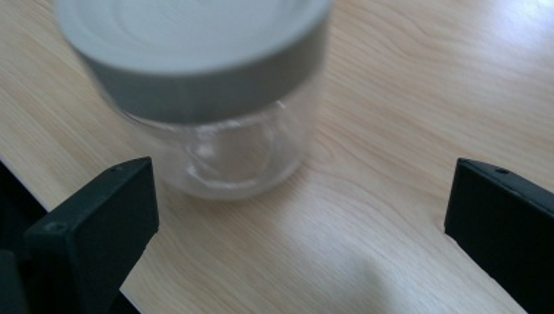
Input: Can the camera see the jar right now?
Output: Yes.
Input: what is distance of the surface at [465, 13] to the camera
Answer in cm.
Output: 21.5
